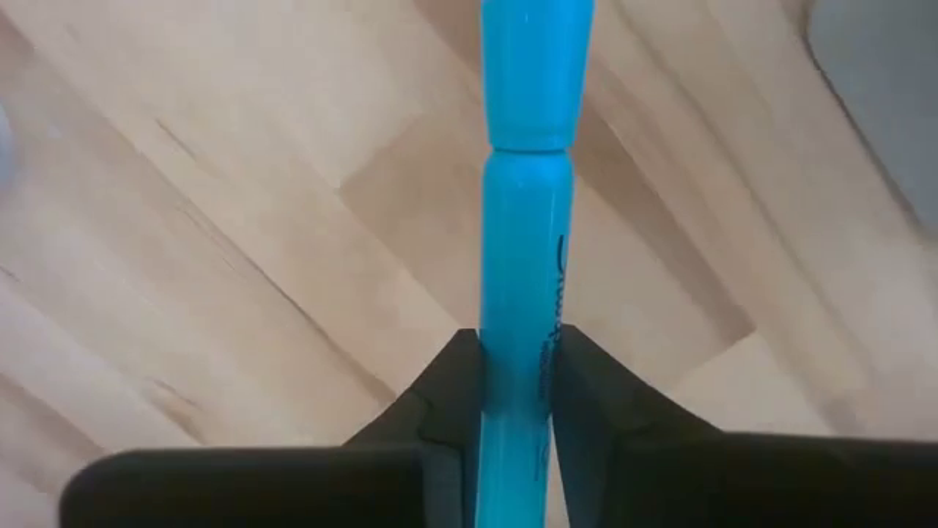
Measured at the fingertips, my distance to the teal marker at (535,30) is 2.6in.
